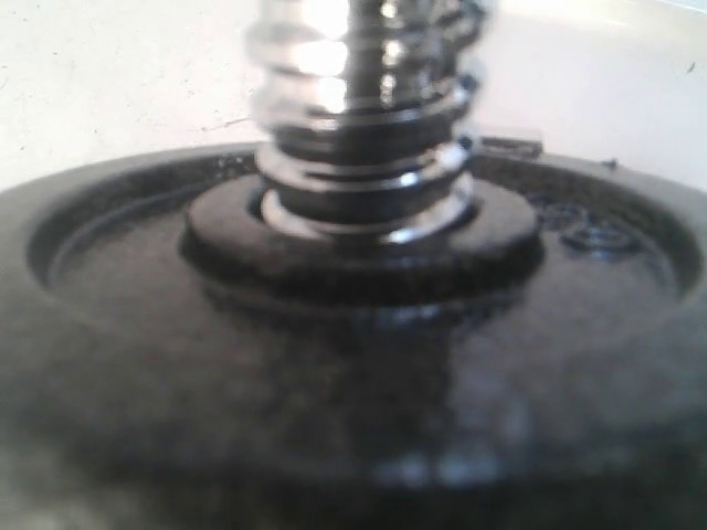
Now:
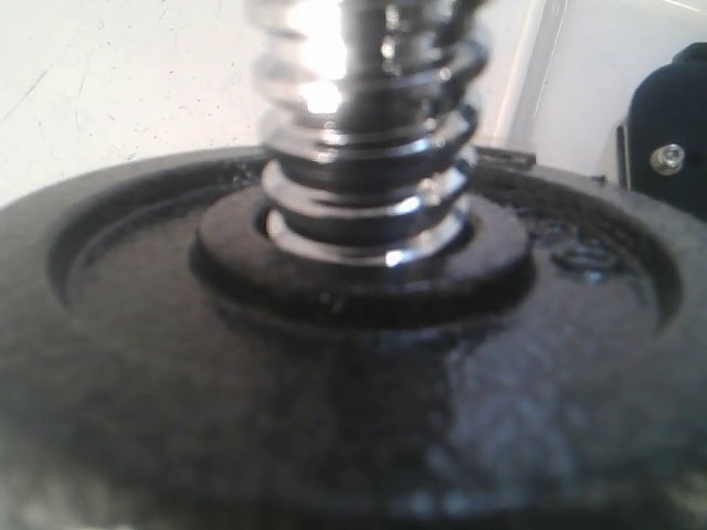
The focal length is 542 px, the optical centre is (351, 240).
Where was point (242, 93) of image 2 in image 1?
[122, 156]
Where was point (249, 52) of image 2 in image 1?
[126, 107]
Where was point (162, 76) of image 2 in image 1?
[25, 145]
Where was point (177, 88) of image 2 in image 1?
[43, 158]
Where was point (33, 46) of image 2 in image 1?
out of view
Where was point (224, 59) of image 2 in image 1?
[98, 118]
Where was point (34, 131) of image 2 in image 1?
out of view
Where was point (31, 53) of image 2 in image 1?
out of view
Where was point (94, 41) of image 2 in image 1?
out of view
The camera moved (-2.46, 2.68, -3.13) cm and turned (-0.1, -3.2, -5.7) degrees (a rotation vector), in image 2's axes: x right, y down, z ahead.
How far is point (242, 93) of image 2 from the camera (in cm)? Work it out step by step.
In image 1: (122, 156)
Lens distortion: small
Corrected for the turn = (122, 156) rotated by (0.1, 3.2, 5.7) degrees = (166, 136)
Shift in x = 166 − 242 = -76 px
Pixels from centre = 166 − 351 = -185 px
Depth = (focal length × move right − pixels from centre × move ahead) / shift = (542 × (-2.46) − (-185) × (-3.13)) / (-76) = (-1333.32 − 579.05) / (-76) = -1912.37 / (-76) = 25.2 cm
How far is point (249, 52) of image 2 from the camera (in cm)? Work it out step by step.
In image 1: (126, 107)
Lens distortion: small
Corrected for the turn = (126, 107) rotated by (0.1, 3.2, 5.7) degrees = (175, 89)
Shift in x = 175 − 249 = -74 px
Pixels from centre = 175 − 351 = -176 px
Depth = (focal length × move right − pixels from centre × move ahead) / shift = (542 × (-2.46) − (-176) × (-3.13)) / (-74) = (-1333.32 − 550.88) / (-74) = -1884.2 / (-74) = 25.5 cm
